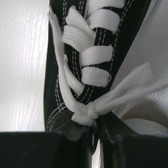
the black sneaker at (92, 42) depth (from camera) (centimeters) = 11.0
distance between the point at (89, 19) and the black sneaker at (92, 42) (centimeters) = 1.6
spatial distance the point at (147, 31) to the point at (73, 75) (centimeters) = 8.0
